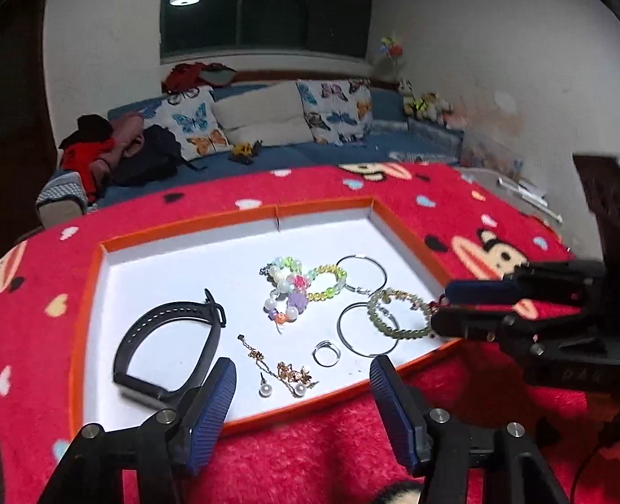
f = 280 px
Out of the spot at (257, 96) and the spot at (305, 172), closest to the camera is the spot at (305, 172).
Out of the spot at (149, 399) and the spot at (381, 63), closest to the camera is the spot at (149, 399).
A string stretched from the spot at (243, 406) to the spot at (149, 399) would measure 59 mm.
Along the camera's viewing axis, the spot at (284, 380) is 166 mm out.
The spot at (497, 250) is at a depth of 322 mm.
The spot at (243, 406) is at a depth of 148 mm.
The distance from the spot at (497, 250) to the spot at (284, 380) is 330 mm.
